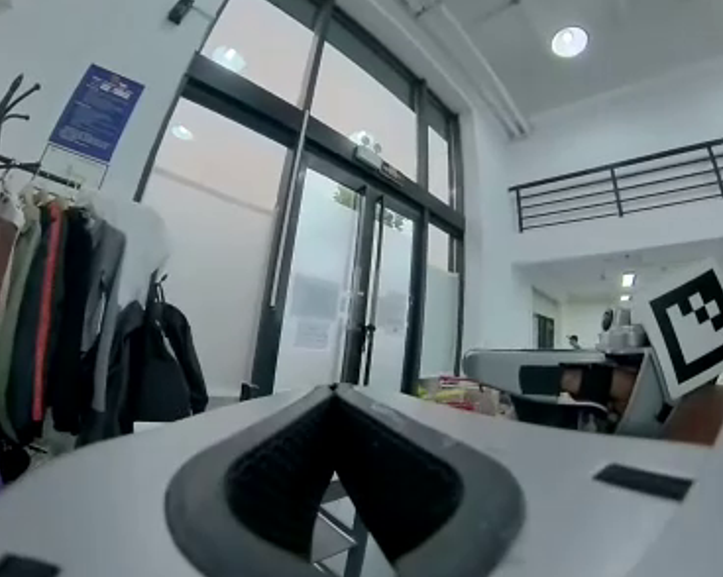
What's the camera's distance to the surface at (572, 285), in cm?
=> 475.9 centimeters
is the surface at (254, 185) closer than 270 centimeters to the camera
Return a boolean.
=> true
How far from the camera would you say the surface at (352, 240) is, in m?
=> 2.427 meters
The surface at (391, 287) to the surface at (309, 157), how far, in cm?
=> 138.0 centimeters
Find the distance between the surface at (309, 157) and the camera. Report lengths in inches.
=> 82.1 inches
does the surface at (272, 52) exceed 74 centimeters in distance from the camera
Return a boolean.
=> true
